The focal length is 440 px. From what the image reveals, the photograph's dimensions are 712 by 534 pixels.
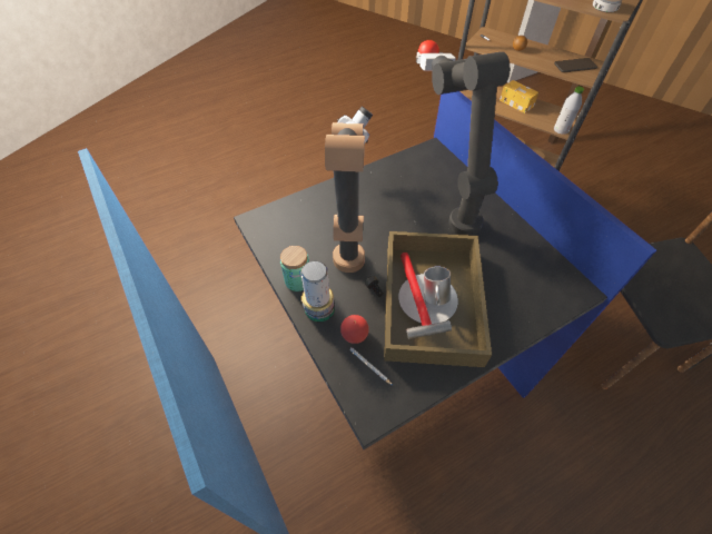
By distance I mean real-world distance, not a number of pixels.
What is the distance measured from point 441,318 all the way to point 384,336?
164 mm

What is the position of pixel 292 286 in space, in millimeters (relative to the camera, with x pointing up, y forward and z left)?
(-55, 1263, 182)

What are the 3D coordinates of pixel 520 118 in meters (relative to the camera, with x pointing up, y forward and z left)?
(0.644, 1.928, -0.711)

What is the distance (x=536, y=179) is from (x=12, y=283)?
2507mm

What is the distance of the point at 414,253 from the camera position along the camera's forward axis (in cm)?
136.6

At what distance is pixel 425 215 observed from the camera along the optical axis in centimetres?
146.2

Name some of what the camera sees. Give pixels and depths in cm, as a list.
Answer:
- jar (294, 266): 118.9 cm
- hammer (421, 306): 117.2 cm
- mug (439, 288): 119.2 cm
- can (316, 284): 108.4 cm

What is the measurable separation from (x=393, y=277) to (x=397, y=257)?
0.08 meters

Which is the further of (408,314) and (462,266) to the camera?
(462,266)

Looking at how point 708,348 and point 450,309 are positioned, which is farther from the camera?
point 708,348

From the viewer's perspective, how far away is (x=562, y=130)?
73.00 inches

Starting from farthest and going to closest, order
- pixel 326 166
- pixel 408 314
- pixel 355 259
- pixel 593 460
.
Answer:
pixel 593 460 → pixel 355 259 → pixel 408 314 → pixel 326 166

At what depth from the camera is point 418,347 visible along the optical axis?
3.616 feet

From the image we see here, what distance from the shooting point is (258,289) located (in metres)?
2.26

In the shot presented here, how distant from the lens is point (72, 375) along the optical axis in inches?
78.26

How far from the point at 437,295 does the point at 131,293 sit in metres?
0.71

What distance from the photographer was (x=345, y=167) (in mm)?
921

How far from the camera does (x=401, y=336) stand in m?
1.20
